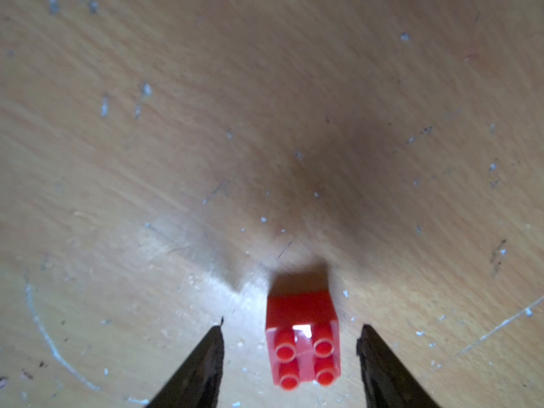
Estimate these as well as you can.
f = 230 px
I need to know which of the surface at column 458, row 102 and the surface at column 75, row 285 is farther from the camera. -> the surface at column 75, row 285
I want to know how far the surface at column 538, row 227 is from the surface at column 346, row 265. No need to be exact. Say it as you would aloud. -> ninety-five millimetres
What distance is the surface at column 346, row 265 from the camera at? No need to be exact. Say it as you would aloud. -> one hundred nine millimetres
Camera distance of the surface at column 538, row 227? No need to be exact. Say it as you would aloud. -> one hundred four millimetres
